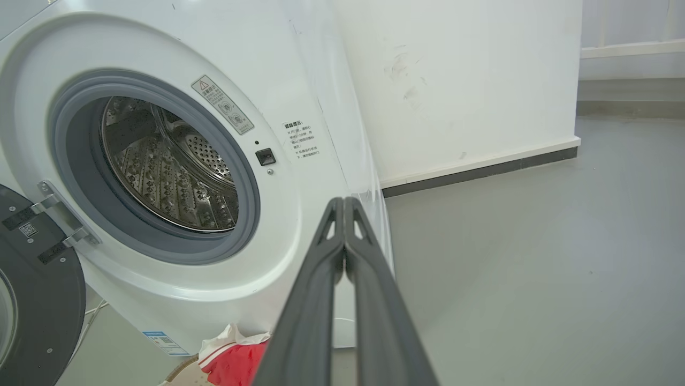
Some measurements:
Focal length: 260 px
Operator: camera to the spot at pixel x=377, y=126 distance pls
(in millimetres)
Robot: 937 millimetres
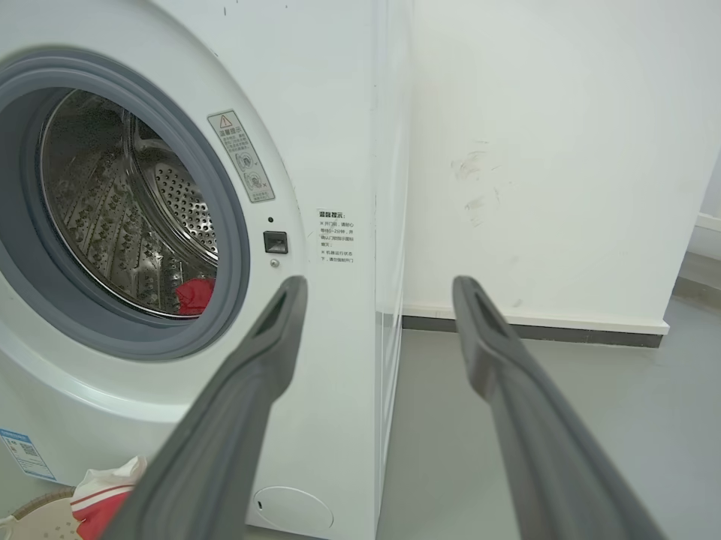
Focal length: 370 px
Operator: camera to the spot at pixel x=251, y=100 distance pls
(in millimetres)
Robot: 293 millimetres
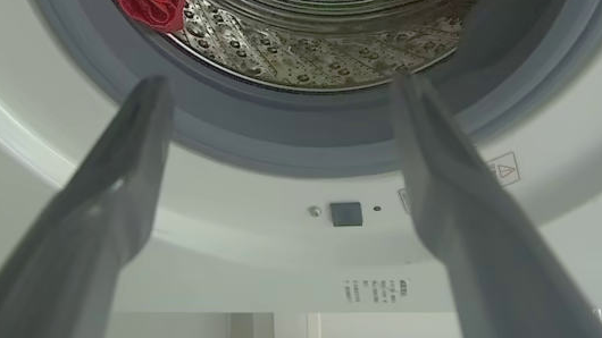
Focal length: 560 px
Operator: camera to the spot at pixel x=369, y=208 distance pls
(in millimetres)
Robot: 421 millimetres
